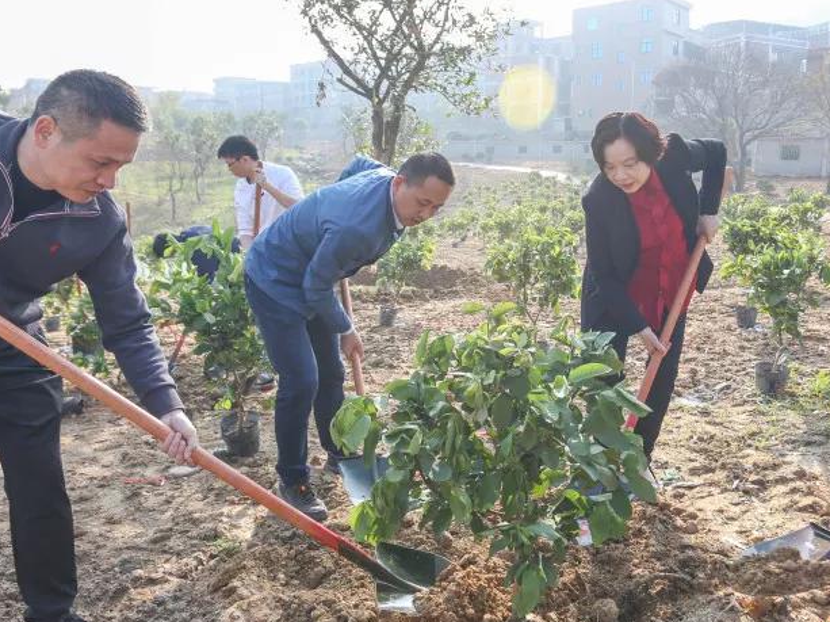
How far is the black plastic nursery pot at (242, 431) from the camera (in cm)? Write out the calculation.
Edge pixels: (239, 409), (240, 459)
True size ≈ 27.7 cm
Size in the image = sqrt((240 - 239)^2 + (459 - 409)^2) = 50 px
Focal length ≈ 770 px
Distance from the camera = focal length * true size / size in the image = 770 * 27.7 / 50 = 426.6 cm
